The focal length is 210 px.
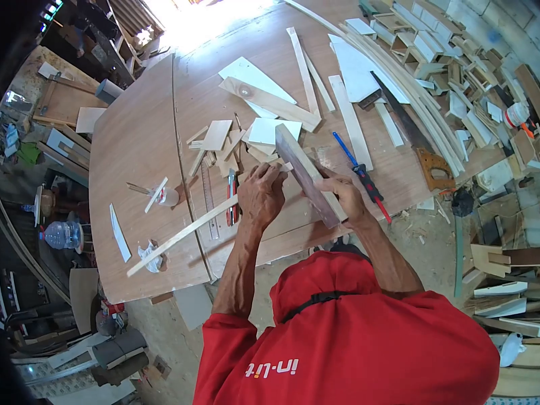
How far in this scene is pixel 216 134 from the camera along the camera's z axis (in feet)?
2.232

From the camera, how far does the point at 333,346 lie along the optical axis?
19.6cm

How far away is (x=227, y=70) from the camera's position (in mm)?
713

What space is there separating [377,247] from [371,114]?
454 millimetres

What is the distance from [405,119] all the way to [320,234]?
46.1cm

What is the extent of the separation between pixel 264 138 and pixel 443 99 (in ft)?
2.280

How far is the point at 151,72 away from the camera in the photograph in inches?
36.32

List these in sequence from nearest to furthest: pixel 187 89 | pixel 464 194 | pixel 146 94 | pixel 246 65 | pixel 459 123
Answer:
pixel 459 123
pixel 246 65
pixel 187 89
pixel 146 94
pixel 464 194

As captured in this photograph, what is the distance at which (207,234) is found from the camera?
0.650 m

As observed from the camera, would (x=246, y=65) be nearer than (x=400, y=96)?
No

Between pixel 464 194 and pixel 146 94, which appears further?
pixel 464 194

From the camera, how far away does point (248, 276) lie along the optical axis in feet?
1.227

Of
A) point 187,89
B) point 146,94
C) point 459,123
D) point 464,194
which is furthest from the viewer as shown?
point 464,194

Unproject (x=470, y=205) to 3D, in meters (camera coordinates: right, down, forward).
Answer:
(1.485, 0.002, 1.003)

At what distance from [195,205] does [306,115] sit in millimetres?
469

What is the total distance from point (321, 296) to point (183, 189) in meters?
0.574

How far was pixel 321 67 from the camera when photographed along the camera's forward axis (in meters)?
0.630

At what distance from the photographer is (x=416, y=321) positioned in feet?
0.604

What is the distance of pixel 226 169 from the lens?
2.095 ft

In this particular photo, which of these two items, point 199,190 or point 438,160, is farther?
point 199,190

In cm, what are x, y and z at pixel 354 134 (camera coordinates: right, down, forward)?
(25.2, -20.8, 56.8)

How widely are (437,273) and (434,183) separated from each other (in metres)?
1.080

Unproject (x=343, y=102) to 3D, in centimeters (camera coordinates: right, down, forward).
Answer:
(23.0, -32.8, 59.1)
